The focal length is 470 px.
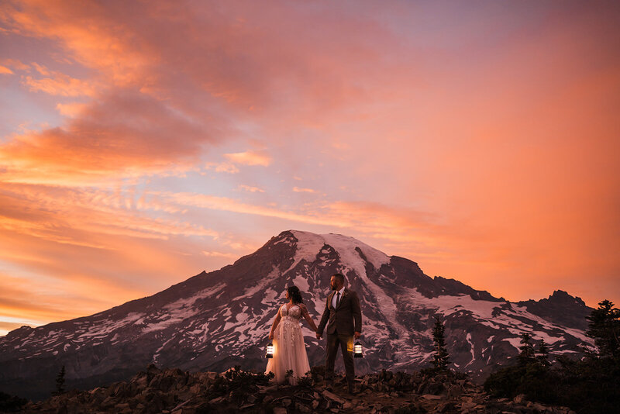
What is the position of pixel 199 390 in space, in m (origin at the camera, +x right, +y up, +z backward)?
(-4.29, -7.11, -18.36)

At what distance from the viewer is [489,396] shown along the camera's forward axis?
18.1 meters

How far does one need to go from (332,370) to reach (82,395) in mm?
10712

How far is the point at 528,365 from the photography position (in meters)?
18.6

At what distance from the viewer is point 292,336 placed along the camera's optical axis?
60.2 feet

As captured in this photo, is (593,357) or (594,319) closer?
(593,357)

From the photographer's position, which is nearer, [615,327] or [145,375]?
[145,375]

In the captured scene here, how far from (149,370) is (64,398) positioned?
359 centimetres

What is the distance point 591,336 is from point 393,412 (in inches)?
1666

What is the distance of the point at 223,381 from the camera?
18188mm

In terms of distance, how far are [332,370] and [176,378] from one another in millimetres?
6689

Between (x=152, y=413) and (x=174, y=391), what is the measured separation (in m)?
2.04

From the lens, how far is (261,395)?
16.4m

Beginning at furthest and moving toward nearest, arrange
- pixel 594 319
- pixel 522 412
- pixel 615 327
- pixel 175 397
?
pixel 594 319 → pixel 615 327 → pixel 175 397 → pixel 522 412

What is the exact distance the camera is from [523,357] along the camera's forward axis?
3192 cm

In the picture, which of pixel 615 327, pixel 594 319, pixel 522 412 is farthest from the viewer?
pixel 594 319

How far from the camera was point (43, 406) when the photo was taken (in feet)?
61.2

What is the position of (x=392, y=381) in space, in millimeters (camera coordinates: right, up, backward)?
(3626, -7644, -20781)

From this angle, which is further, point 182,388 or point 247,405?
point 182,388

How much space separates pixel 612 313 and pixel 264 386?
36411 mm

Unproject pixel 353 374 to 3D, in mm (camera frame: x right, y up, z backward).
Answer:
(1680, -6552, -18469)

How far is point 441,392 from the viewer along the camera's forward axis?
19.8m

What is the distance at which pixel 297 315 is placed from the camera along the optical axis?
1862 cm
